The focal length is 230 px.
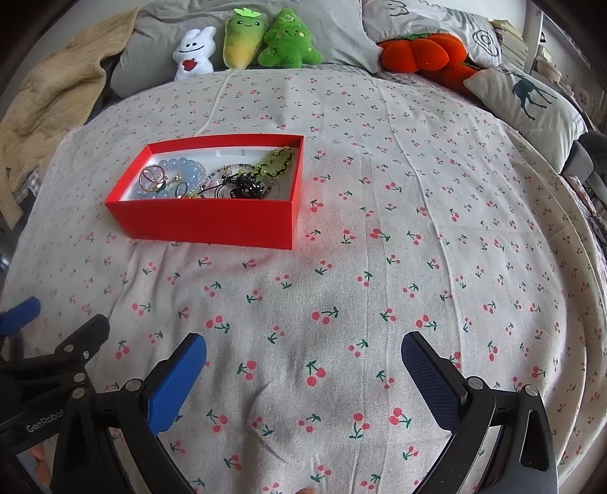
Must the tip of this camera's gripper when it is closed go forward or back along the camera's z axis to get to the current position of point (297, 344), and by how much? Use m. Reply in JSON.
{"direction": "forward", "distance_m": 0.023}

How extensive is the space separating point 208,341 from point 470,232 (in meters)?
0.269

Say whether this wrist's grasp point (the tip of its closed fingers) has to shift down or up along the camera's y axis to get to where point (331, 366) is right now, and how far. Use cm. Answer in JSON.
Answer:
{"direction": "down", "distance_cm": 2.9}

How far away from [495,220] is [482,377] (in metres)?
0.196

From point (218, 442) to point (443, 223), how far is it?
27.1cm

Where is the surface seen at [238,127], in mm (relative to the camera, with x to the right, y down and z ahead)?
(-92, -192, 270)

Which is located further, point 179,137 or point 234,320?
point 179,137

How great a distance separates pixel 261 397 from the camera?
5.09 inches

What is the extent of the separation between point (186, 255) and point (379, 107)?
0.369 metres

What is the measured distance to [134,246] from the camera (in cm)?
18.6

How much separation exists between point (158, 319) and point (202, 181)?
123mm

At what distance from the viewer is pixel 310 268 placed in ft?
0.586

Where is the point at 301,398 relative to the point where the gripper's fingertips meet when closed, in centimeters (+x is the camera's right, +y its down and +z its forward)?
(-0.3, 4.6, 0.1)

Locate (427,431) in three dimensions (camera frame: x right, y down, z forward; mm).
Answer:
(83, 110, 112)

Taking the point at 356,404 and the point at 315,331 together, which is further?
the point at 315,331

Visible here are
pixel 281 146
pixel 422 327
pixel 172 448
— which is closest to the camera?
pixel 172 448

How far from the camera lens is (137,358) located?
137 millimetres

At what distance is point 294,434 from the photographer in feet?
0.370

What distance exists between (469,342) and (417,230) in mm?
114

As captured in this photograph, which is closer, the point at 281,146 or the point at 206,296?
the point at 206,296

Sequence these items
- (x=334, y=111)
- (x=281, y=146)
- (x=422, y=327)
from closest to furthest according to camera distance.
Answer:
(x=422, y=327) → (x=281, y=146) → (x=334, y=111)

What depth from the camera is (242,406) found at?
0.127 meters

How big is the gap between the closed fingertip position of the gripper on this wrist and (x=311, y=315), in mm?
33

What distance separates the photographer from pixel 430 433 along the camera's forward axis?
0.112 metres

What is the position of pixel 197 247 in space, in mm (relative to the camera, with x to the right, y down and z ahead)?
(-96, -18, 192)

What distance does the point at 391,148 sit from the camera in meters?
0.276

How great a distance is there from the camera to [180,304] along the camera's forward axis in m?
0.165
